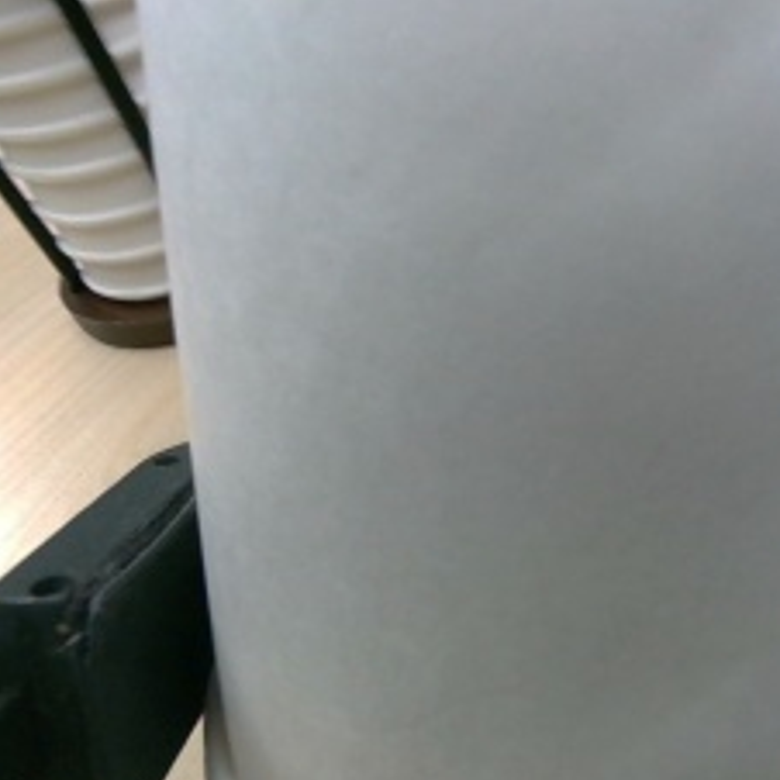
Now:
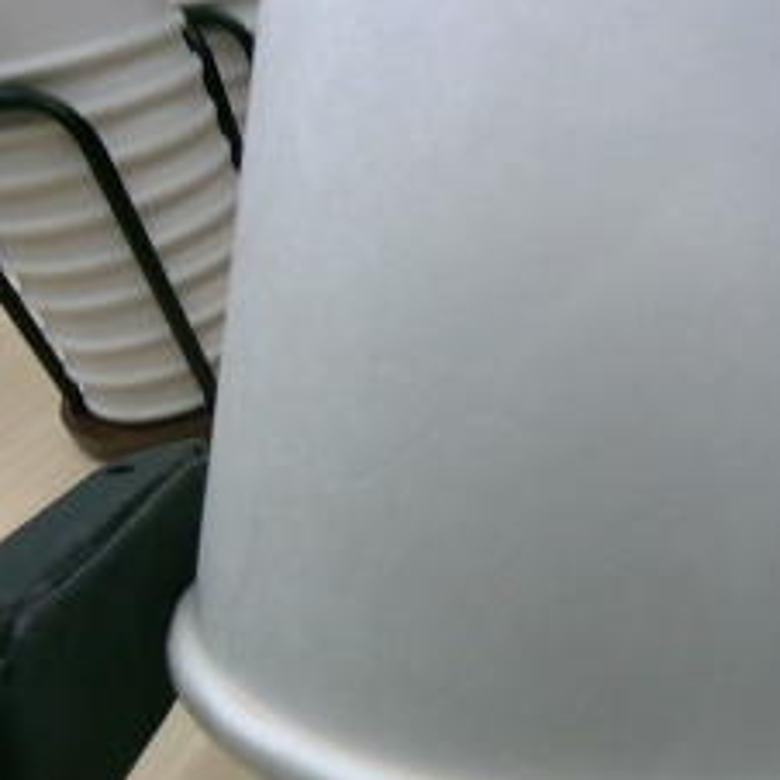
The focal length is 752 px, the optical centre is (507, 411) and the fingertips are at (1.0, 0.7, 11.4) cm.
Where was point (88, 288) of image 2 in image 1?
[74, 156]
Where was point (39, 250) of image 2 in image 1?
[19, 114]
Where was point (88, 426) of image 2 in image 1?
[89, 305]
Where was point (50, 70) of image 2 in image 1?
out of view
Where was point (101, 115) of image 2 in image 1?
out of view
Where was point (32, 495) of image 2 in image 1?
[38, 378]
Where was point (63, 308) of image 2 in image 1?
[50, 178]
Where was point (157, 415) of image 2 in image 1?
[157, 293]
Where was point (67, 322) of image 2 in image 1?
[55, 194]
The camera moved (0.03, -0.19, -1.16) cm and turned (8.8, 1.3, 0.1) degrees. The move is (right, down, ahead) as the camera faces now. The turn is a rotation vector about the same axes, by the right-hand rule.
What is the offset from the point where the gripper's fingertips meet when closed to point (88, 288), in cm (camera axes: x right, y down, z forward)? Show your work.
Match in image 1: (74, 156)
Lens distortion: small
Without the rotation = (74, 156) rotated by (-8.8, -1.3, -0.1) degrees = (68, 278)
Parallax in x = 68 − 88 = -20 px
Pixels from centre = 68 − 507 = -439 px
Depth = (focal length × move right − pixels from centre × move ahead) / parallax = (752 × 0.03 − (-439) × (-1.16)) / (-20) = (22.56 − 509.24) / (-20) = -486.68 / (-20) = 24.3 cm
Right of the camera ≈ -13.7 cm
Down from the camera ≈ -4.0 cm
From the fingertips = (right, down, depth) − fingertips = (-13.7, -4.0, 24.3) − (1.0, 0.7, 11.4) = (-14.7, -4.7, 12.9) cm
Would closing now pinch that exact spot? no
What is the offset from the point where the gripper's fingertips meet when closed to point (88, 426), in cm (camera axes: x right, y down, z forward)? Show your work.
Match in image 1: (89, 305)
Lens distortion: small, but the point shifts too little to triangulate reliably
Depth by eye ≈ 28.0 cm
Right of the camera ≈ -15.8 cm
Down from the camera ≈ 0.5 cm
From the fingertips = (right, down, depth) − fingertips = (-15.8, 0.5, 28.0) − (1.0, 0.7, 11.4) = (-16.8, -0.2, 16.6) cm
Would closing now pinch that exact spot? no
